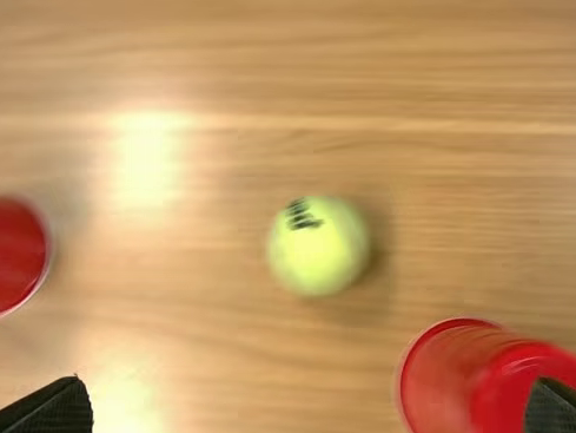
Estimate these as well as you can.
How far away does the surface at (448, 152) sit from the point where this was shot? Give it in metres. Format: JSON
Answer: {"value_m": 0.340}
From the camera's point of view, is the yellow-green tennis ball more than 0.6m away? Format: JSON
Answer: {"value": false}
